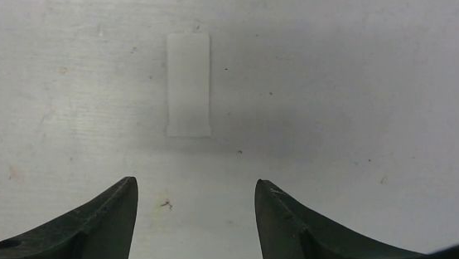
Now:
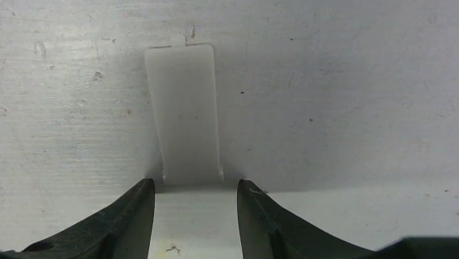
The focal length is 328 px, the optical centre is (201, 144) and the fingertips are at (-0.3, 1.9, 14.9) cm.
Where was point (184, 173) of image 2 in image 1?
[183, 129]
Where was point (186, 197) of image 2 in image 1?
[181, 151]
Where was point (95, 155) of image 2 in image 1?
[122, 109]
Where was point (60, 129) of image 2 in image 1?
[101, 87]
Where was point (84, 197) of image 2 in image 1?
[106, 145]
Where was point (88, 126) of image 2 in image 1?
[121, 86]
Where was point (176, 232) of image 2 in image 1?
[170, 186]
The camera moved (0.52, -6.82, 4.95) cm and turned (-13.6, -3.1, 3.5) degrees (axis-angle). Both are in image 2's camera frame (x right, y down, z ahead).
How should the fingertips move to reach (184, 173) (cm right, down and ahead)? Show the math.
Match in image 1: (183, 129)
Lens distortion: small
Without the rotation = (183, 129) rotated by (13.6, 3.1, -3.5) degrees = (197, 49)
Parallax in y = 49 - 173 = -124 px
Pixels from centre = 49 - 144 = -95 px
Depth = (focal length · move down - pixels from centre · move ahead) / parallax = (328 · (-6.82) - (-95) · 4.95) / (-124) = (-2236.96 - (-470.25)) / (-124) = -1766.71 / (-124) = 14.2 cm
Right of the camera = (x - centre x) · depth / focal length = (184 - 201) · 14.2 / 328 = -0.7 cm
Down from the camera = (y - centre y) · depth / focal length = (173 - 144) · 14.2 / 328 = 1.3 cm
From the fingertips = (right, down, depth) - fingertips = (-0.7, 1.3, 14.2) - (-0.3, 1.9, 14.9) = (-0.4, -0.6, -0.7) cm
Would closing now pinch that exact spot? yes
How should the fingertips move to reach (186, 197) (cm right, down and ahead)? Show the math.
Match in image 1: (181, 151)
Lens distortion: small
Without the rotation = (181, 151) rotated by (13.6, 3.1, -3.5) degrees = (197, 73)
Parallax in y = 73 - 197 = -124 px
Pixels from centre = 73 - 144 = -71 px
Depth = (focal length · move down - pixels from centre · move ahead) / parallax = (328 · (-6.82) - (-71) · 4.95) / (-124) = (-2236.96 - (-351.45)) / (-124) = -1885.51 / (-124) = 15.2 cm
Right of the camera = (x - centre x) · depth / focal length = (186 - 201) · 15.2 / 328 = -0.7 cm
Down from the camera = (y - centre y) · depth / focal length = (197 - 144) · 15.2 / 328 = 2.5 cm
From the fingertips = (right, down, depth) - fingertips = (-0.7, 2.5, 15.2) - (-0.3, 1.9, 14.9) = (-0.4, 0.6, 0.3) cm
Would closing now pinch that exact spot? yes
